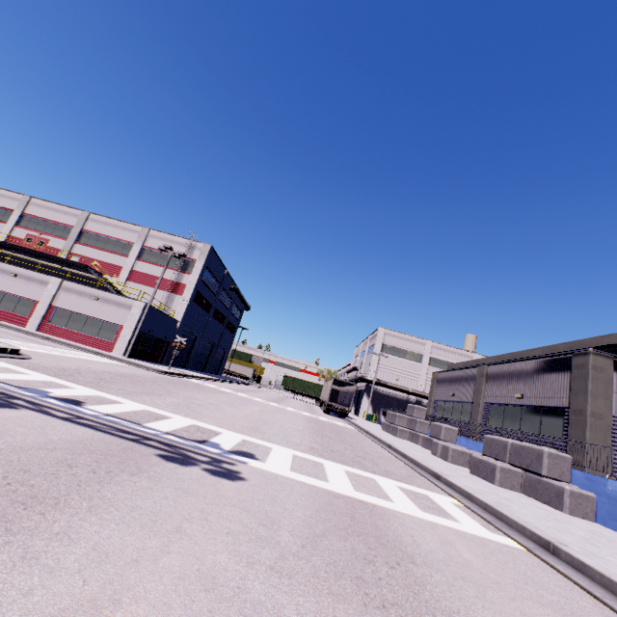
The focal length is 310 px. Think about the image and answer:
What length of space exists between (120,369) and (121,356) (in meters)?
9.36

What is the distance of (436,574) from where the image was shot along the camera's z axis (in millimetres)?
3738

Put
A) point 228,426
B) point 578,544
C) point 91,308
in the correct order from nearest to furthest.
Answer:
point 578,544 → point 228,426 → point 91,308

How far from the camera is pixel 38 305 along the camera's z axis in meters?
27.0

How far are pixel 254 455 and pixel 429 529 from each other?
3.69 m

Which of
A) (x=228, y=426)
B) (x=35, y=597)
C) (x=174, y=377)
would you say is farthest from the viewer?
(x=174, y=377)

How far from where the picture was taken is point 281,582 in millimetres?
2717

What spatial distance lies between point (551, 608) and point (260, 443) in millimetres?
6239

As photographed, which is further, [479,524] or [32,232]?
[32,232]

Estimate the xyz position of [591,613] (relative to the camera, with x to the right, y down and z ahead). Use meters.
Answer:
(3.57, 3.85, 3.89)

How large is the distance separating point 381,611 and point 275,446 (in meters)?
6.08

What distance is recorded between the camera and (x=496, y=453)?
13.8m

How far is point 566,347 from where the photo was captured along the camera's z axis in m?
24.3

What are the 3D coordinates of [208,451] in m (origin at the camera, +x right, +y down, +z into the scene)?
(-1.99, 2.85, 6.14)

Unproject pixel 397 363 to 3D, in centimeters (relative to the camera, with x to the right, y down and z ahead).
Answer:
(1457, 906, 5041)

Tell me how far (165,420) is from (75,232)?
4069 cm

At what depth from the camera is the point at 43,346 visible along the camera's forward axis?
17.7m

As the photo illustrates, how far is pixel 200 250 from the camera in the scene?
123 ft

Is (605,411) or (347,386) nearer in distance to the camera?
(605,411)

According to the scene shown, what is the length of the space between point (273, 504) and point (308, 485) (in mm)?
1605

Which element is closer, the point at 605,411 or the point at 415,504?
the point at 415,504

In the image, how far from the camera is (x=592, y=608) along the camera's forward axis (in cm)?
404

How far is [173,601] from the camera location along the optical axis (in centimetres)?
217
